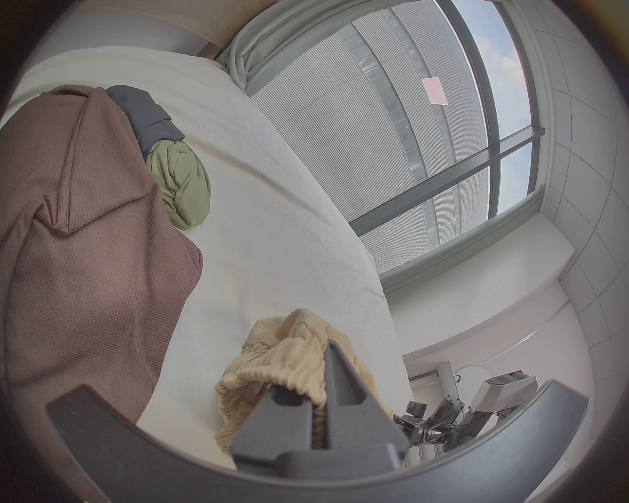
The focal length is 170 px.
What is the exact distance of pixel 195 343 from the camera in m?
0.143

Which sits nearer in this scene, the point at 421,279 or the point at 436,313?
the point at 436,313

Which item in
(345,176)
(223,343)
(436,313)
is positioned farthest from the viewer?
(436,313)

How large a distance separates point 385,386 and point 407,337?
1.472 metres

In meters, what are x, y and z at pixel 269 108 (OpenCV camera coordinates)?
(-0.276, -0.883, 0.831)

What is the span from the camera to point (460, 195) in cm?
126.5

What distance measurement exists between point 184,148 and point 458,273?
2419 mm

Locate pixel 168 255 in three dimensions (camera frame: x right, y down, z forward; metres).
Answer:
(-0.148, 0.003, 0.141)

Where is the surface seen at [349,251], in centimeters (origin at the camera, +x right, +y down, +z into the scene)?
(18.7, -0.2, 89.0)

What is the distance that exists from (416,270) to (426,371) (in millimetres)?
1356

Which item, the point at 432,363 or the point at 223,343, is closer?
the point at 223,343

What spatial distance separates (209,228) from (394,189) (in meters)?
1.467

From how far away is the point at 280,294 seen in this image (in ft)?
0.968

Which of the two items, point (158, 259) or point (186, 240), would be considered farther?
point (186, 240)

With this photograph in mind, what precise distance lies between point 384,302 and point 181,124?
4.434ft

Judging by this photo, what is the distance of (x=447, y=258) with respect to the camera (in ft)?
5.304

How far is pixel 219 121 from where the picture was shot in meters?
0.348

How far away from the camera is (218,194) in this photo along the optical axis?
26.4cm

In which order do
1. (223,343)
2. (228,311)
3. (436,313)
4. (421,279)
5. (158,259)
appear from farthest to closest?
1. (421,279)
2. (436,313)
3. (228,311)
4. (223,343)
5. (158,259)

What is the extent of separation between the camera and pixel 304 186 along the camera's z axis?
725mm

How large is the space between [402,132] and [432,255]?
1252 mm

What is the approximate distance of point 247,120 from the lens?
0.516 metres

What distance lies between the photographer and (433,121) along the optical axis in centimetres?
90.1
